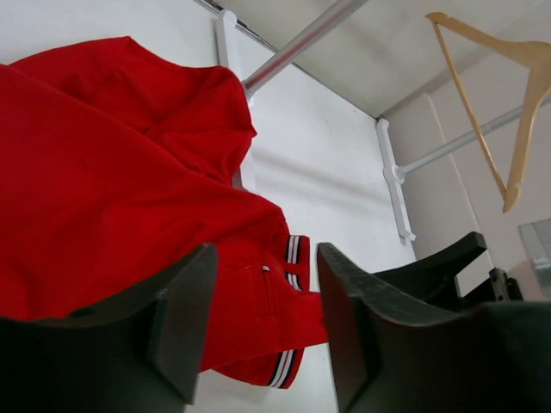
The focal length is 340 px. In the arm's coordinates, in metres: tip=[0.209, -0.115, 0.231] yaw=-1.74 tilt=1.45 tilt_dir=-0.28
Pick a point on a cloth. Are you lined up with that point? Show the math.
Cloth: at (126, 142)
Where the gripper would land if it went straight down: (97, 324)
Offset right in the picture ≈ -0.033 m, ignoring height (the point only appears right of the landing spot because of the viewpoint)
Offset up in the picture ≈ 0.141 m
Picture right, in the arm's axes = (cos(yaw), sin(yaw)) = (cos(-1.74), sin(-1.74)) = (-0.168, -0.986)
Picture up, in the arm's axes = (-sin(yaw), cos(yaw)) = (0.986, -0.168)
Move = offset right × picture right + offset up × picture up = -0.033 × (-0.168, -0.986) + 0.141 × (0.986, -0.168) = (0.145, 0.009) m
Goal = tip + move = (0.209, -0.115) + (0.145, 0.009) = (0.354, -0.106) m
Length of the move = √(0.145² + 0.009²) = 0.145 m
Lined up (within 0.02 m)? 0.145 ≥ 0.02, so no
